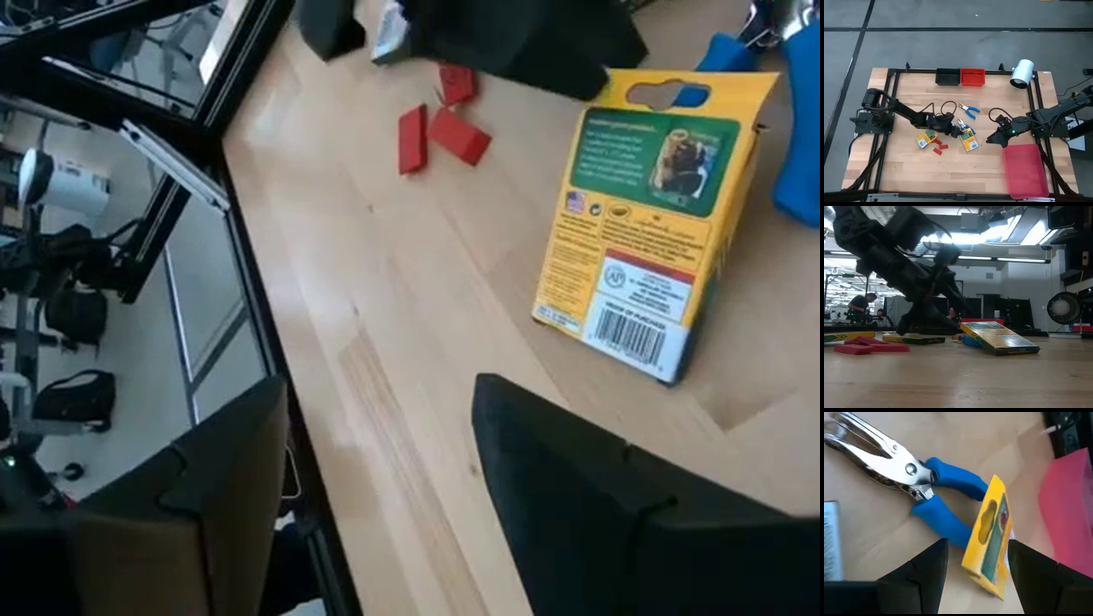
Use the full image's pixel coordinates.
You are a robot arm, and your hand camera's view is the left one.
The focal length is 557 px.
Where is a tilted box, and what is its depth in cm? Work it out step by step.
Pixel: (653, 223)
Opposite edges: (604, 353), (687, 72)
Span in the image = √((687 − 604)² + (353 − 72)²) = 293 px
Physical span ≈ 11.4 cm
Distance = focal length × physical span ÷ span in the image = 557 × 11.4 ÷ 293 = 21.7 cm
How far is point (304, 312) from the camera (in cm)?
45.5
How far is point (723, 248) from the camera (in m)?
0.202
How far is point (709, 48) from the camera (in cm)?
22.4
